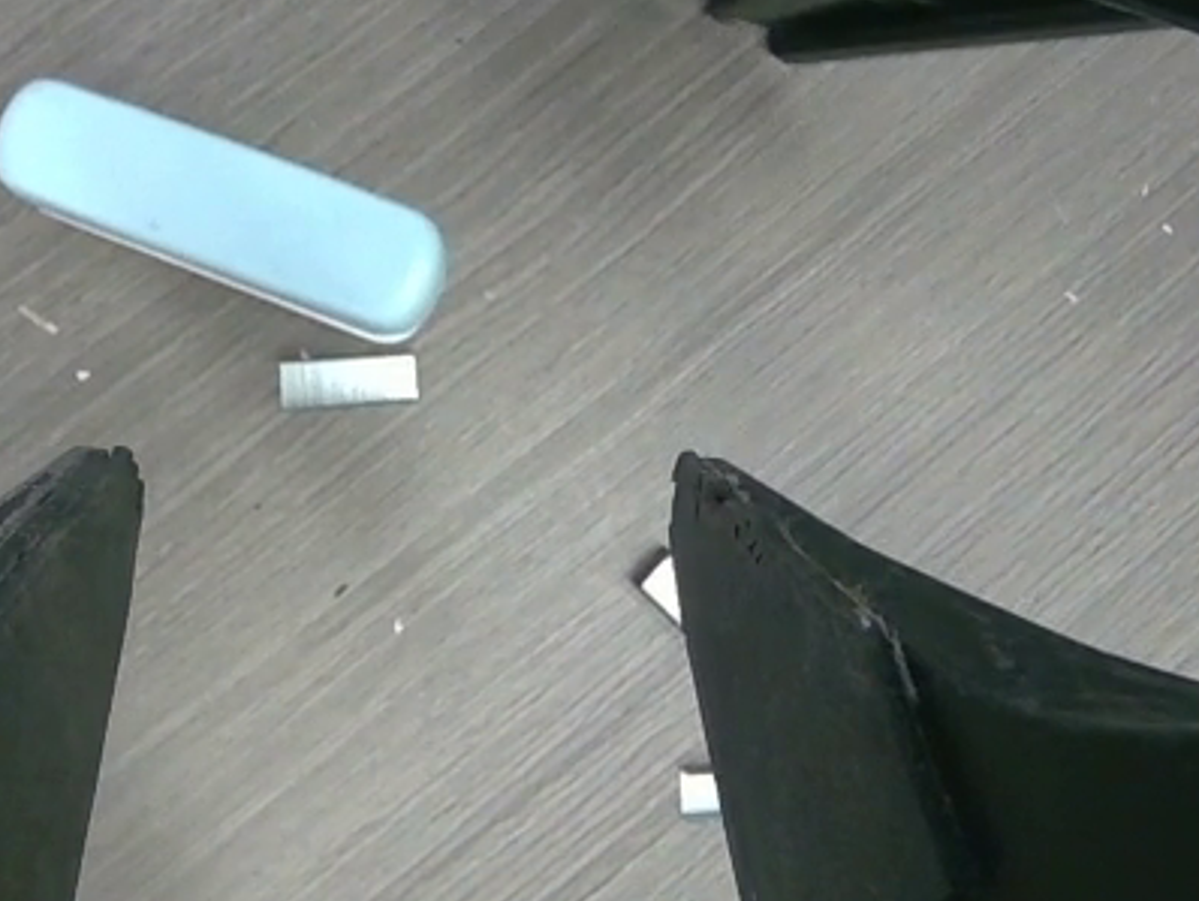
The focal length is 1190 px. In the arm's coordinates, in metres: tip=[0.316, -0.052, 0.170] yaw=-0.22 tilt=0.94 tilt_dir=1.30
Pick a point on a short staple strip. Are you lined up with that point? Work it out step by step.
Short staple strip: at (353, 381)
Spot straight below the gripper: (363, 442)
Error right in the picture ≈ -0.003 m
Error up in the picture ≈ 0.016 m
Picture right, in the arm's axes = (cos(yaw), sin(yaw)) = (cos(-0.22), sin(-0.22)) = (0.976, -0.218)
Picture up, in the arm's axes = (-sin(yaw), cos(yaw)) = (0.218, 0.976)
Move = error right * picture right + error up * picture up = -0.003 * (0.976, -0.218) + 0.016 * (0.218, 0.976) = (0.001, 0.016) m
New position = tip + move = (0.316, -0.052) + (0.001, 0.016) = (0.317, -0.036) m
Distance to move = sqrt(0.001^2 + 0.016^2) = 0.016 m
Lined up (within 0.02 m)? 0.016 < 0.02, so yes
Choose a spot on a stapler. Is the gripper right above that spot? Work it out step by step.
Stapler: at (215, 212)
Spot straight below the gripper: (363, 442)
Error right in the picture ≈ -0.034 m
Error up in the picture ≈ 0.050 m
Picture right, in the arm's axes = (cos(yaw), sin(yaw)) = (cos(-0.22), sin(-0.22)) = (0.976, -0.218)
Picture up, in the arm's axes = (-sin(yaw), cos(yaw)) = (0.218, 0.976)
Move = error right * picture right + error up * picture up = -0.034 * (0.976, -0.218) + 0.050 * (0.218, 0.976) = (-0.022, 0.056) m
New position = tip + move = (0.316, -0.052) + (-0.022, 0.056) = (0.294, 0.004) m
Distance to move = sqrt((-0.022)^2 + 0.056^2) = 0.060 m
Lined up (within 0.02 m)? 0.060 >= 0.02, so no
